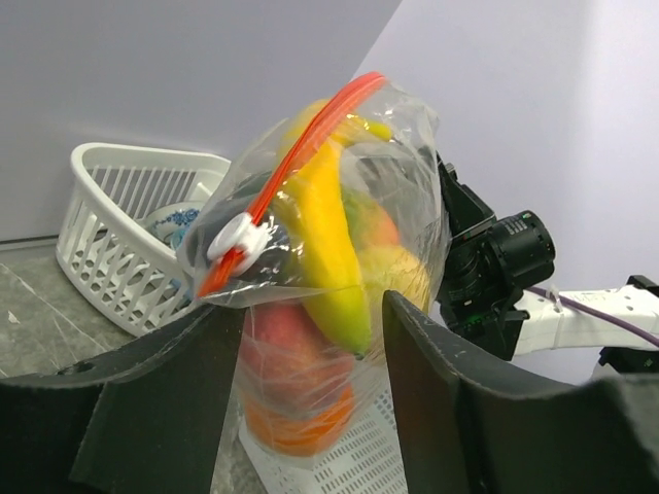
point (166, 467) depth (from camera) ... 3.2 inches
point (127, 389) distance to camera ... 2.6 inches
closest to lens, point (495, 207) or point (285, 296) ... Point (285, 296)
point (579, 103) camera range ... 29.9 inches
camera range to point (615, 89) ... 28.9 inches
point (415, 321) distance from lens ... 4.3 inches
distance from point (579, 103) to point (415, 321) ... 33.4 inches
